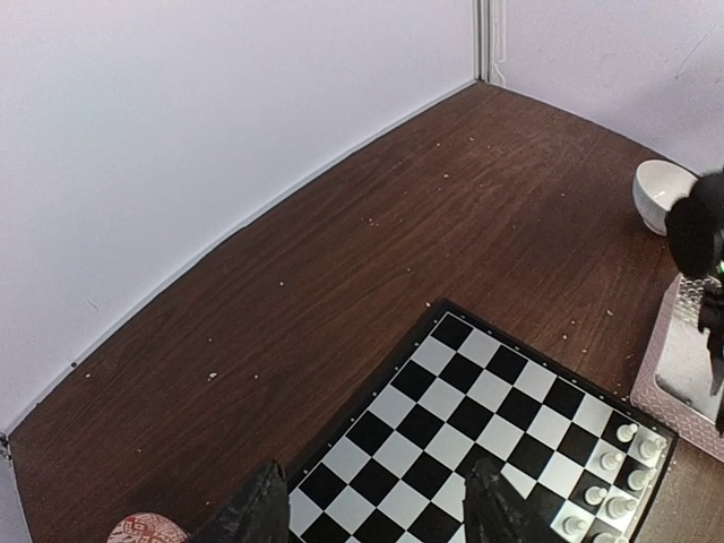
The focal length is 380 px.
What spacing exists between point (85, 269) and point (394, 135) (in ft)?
1.73

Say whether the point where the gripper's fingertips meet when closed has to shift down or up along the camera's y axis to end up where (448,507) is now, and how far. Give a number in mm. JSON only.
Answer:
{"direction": "down", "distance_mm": 128}

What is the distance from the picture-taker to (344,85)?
0.55 metres

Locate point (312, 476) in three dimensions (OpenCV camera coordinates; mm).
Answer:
(-51, 168, 298)

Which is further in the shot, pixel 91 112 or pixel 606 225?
pixel 606 225

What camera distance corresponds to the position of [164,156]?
417mm

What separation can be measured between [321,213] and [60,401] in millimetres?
469

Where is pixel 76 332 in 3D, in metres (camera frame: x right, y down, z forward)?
(-0.425, 0.071, 0.431)

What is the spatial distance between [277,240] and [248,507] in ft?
1.51

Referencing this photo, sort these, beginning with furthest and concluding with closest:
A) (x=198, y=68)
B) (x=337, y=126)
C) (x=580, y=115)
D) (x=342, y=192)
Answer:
(x=580, y=115)
(x=337, y=126)
(x=342, y=192)
(x=198, y=68)

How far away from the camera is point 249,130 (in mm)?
486

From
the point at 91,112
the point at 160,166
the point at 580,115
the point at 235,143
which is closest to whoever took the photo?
the point at 91,112

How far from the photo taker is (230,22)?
1.233 feet

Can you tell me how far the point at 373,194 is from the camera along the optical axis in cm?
53.3

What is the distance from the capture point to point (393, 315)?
40.6cm

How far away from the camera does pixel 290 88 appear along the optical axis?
49.2 centimetres

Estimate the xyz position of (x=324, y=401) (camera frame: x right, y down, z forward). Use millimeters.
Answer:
(-47, 115, 358)

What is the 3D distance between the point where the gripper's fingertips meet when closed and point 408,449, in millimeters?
229

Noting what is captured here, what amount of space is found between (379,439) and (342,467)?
41mm

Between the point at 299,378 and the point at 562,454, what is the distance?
262 millimetres

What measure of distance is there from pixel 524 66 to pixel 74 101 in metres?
0.81

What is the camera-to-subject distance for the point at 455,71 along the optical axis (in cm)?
71.4

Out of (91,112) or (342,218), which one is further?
(342,218)

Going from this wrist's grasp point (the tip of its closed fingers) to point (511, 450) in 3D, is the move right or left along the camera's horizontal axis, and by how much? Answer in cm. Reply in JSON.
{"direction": "right", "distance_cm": 11.7}

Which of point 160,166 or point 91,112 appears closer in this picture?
point 91,112

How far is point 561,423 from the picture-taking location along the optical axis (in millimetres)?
292

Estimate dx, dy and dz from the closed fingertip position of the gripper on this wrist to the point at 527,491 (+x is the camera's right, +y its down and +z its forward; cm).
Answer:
(12.6, 11.8, 16.9)
